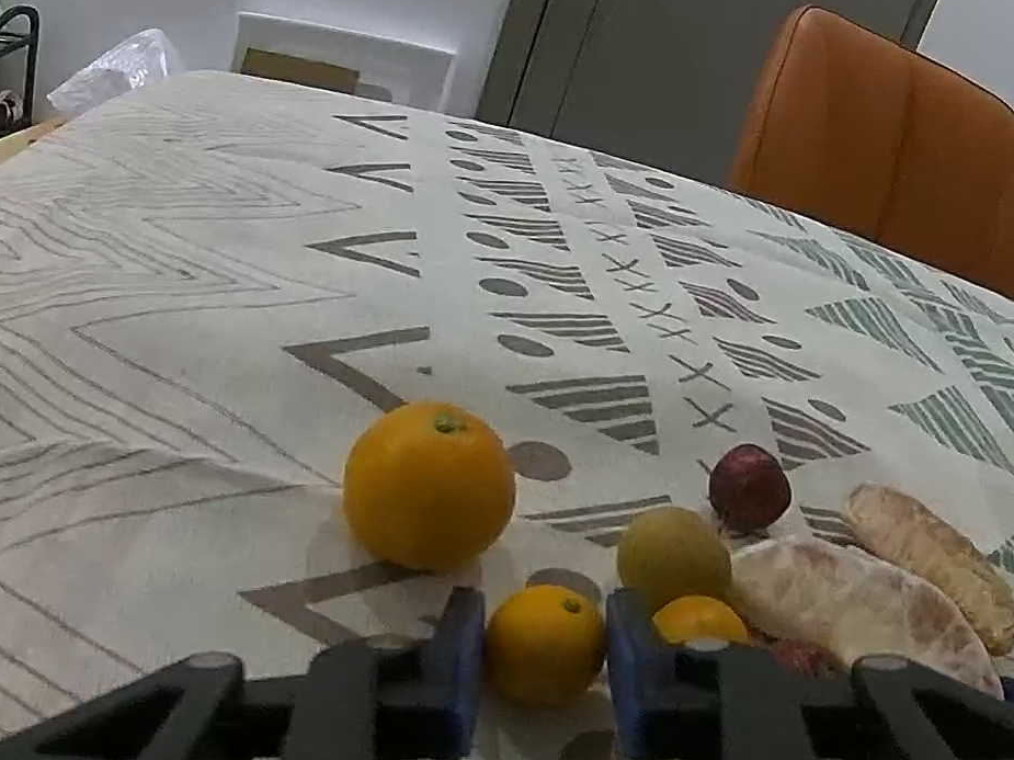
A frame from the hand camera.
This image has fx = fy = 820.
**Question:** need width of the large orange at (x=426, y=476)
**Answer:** I'd estimate 1.5 inches.

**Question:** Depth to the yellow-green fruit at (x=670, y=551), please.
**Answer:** I'd say 7.2 inches.

